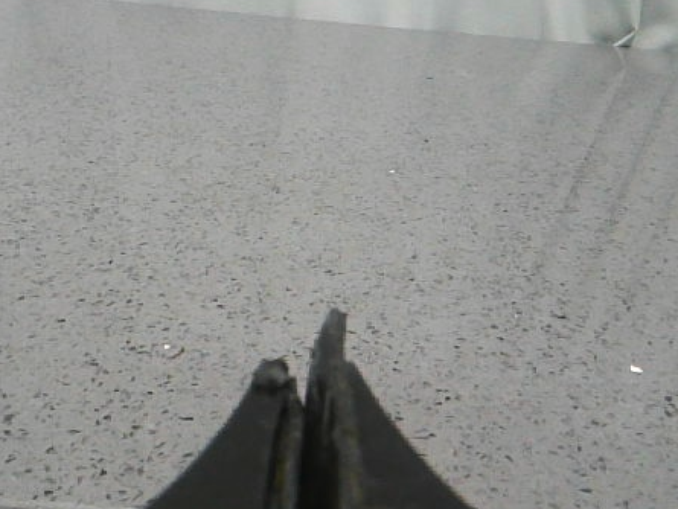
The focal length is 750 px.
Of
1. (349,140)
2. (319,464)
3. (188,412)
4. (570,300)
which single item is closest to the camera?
(319,464)

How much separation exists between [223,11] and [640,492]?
657 millimetres

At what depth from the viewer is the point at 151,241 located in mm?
310

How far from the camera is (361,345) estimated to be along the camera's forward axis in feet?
0.85

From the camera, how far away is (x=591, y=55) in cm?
71.8

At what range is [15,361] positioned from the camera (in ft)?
0.76

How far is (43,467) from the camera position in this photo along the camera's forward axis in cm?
19.6

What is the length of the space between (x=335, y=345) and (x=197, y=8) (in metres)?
0.70

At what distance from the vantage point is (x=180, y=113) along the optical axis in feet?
1.51

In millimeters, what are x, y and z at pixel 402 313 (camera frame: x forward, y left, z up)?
(281, -24, -22)

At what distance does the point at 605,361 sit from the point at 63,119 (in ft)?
1.07

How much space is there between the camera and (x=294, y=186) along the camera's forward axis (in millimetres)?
377

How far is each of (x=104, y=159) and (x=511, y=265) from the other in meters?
0.21

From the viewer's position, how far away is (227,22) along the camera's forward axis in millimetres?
713

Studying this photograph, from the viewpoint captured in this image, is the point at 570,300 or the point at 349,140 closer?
the point at 570,300

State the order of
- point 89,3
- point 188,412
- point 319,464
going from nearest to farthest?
point 319,464, point 188,412, point 89,3

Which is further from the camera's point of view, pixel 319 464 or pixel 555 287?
pixel 555 287

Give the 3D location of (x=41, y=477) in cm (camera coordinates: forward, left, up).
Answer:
(19.3, 7.7, -5.8)

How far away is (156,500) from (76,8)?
724 mm

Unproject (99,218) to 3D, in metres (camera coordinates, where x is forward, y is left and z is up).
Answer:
(0.325, 0.105, 0.016)

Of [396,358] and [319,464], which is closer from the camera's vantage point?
[319,464]

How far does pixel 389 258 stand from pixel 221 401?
0.384ft

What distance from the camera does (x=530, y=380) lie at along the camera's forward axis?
0.25m
